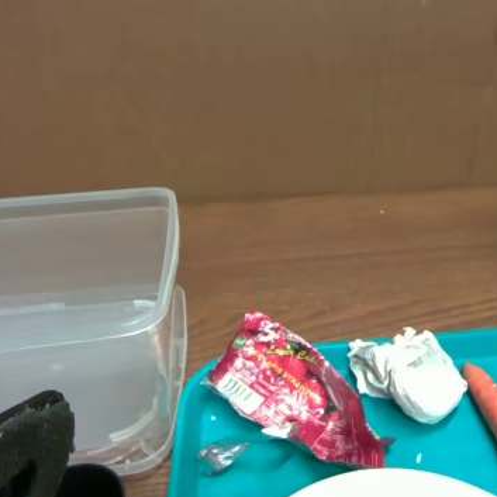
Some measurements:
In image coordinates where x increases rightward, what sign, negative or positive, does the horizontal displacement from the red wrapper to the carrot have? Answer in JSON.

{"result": "positive"}

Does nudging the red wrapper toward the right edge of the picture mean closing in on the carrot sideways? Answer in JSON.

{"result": "yes"}

